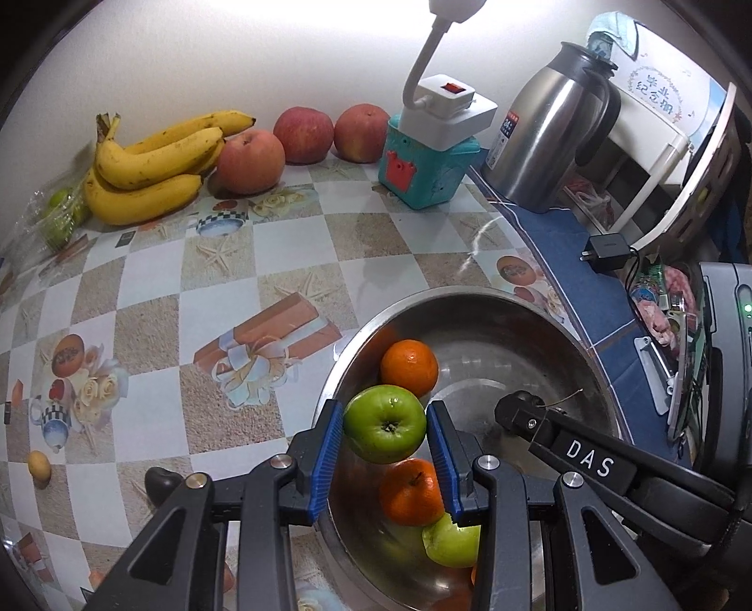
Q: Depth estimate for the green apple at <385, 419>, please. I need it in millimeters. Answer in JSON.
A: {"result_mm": 105}
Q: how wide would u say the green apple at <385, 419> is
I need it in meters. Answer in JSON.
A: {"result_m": 0.03}
